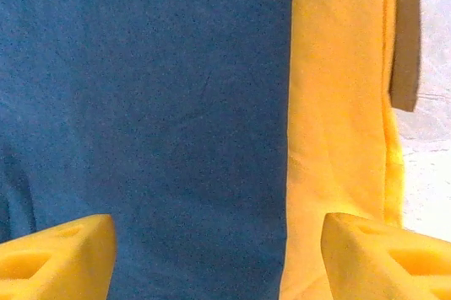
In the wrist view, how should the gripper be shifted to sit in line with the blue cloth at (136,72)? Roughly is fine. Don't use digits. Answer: left three centimetres, up four centimetres
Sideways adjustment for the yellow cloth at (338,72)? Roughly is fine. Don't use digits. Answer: right three centimetres
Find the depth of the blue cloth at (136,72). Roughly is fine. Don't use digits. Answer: ten centimetres
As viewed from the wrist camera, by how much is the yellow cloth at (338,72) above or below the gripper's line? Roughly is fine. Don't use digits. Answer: up four centimetres
